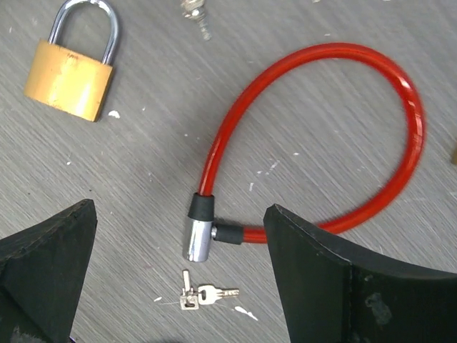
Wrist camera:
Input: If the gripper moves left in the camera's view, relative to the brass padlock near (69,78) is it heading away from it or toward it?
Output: toward it
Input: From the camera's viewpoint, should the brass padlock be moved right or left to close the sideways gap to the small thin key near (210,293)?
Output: right
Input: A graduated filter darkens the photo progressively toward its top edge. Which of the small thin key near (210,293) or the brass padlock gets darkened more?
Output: the brass padlock
